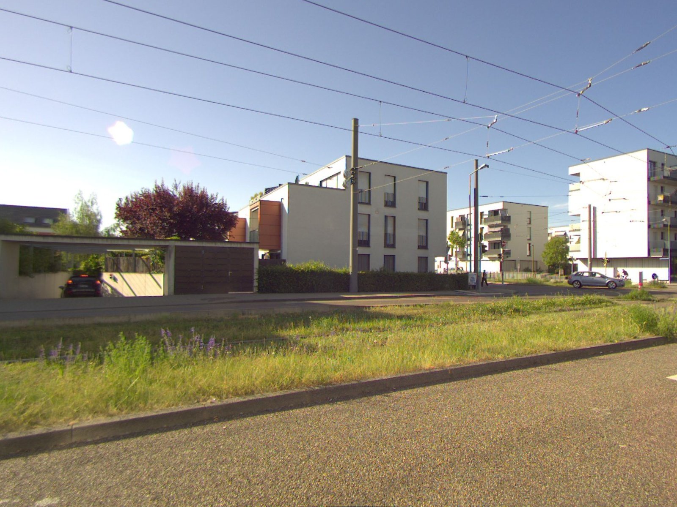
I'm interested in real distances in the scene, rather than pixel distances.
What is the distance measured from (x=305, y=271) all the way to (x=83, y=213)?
41.8 meters

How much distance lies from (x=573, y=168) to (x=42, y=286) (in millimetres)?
63837

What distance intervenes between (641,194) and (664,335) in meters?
54.6

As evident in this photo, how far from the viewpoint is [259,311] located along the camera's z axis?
502 inches

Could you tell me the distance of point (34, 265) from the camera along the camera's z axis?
2621 cm

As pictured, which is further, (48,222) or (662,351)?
(48,222)

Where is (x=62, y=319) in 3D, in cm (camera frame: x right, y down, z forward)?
(-673, 156, 1059)

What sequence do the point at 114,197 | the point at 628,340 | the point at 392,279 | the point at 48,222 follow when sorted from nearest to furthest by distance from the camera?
the point at 628,340, the point at 392,279, the point at 114,197, the point at 48,222

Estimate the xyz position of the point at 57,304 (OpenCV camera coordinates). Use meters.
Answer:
(-9.87, 1.74, 15.25)

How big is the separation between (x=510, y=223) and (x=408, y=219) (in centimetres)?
5031

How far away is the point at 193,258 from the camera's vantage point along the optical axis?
21020 millimetres

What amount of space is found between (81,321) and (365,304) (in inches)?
334

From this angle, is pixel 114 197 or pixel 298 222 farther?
pixel 114 197

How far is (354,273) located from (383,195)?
861 centimetres

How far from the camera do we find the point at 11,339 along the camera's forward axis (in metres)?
8.02

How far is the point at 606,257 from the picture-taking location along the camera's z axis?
56564mm

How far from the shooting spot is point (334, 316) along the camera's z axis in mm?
10427

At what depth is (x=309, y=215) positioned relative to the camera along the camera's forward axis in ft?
91.2

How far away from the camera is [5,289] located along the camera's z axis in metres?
18.9

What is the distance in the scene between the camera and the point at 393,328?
9667mm

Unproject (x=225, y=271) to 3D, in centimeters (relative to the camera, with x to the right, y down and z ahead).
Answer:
(-578, 92, 2169)

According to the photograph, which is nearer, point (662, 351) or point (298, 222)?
point (662, 351)

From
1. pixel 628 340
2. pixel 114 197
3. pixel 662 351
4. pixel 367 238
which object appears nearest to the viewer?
pixel 662 351
